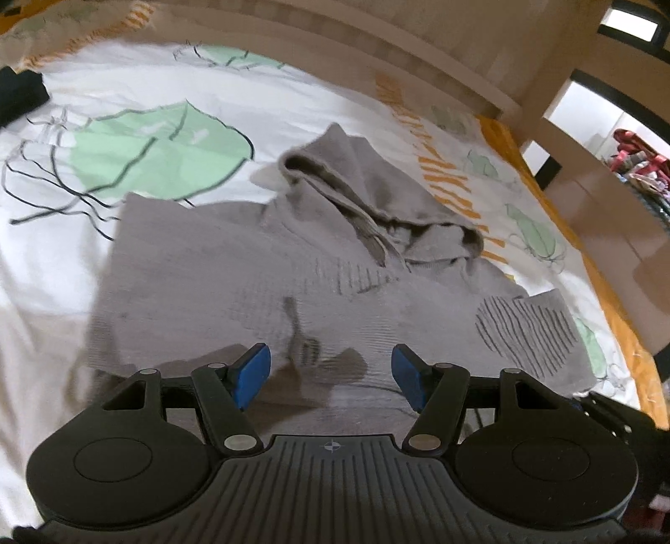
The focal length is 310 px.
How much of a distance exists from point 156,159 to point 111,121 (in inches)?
5.07

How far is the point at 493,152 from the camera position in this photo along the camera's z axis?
2.560ft

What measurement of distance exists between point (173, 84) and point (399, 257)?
425 mm

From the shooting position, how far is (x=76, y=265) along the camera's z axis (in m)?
0.15

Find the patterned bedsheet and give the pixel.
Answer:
(105,101)

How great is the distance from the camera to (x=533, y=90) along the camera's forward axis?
2.752 ft

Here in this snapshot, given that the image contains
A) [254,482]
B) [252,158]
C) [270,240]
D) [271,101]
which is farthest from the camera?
[271,101]

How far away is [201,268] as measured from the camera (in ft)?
0.58

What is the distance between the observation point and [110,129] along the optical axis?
0.25 m

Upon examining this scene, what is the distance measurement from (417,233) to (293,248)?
0.457 ft

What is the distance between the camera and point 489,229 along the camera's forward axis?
42.6cm

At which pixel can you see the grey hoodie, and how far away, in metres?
[235,272], 0.186 metres

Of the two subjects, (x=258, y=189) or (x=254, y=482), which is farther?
(x=258, y=189)

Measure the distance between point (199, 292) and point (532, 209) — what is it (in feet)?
2.31

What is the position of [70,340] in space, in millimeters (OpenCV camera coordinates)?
(-145, 33, 124)

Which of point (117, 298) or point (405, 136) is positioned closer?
point (117, 298)

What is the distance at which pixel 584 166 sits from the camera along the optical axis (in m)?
0.67

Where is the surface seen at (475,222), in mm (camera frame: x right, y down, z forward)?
(217, -88, 425)

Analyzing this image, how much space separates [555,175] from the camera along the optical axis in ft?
2.58
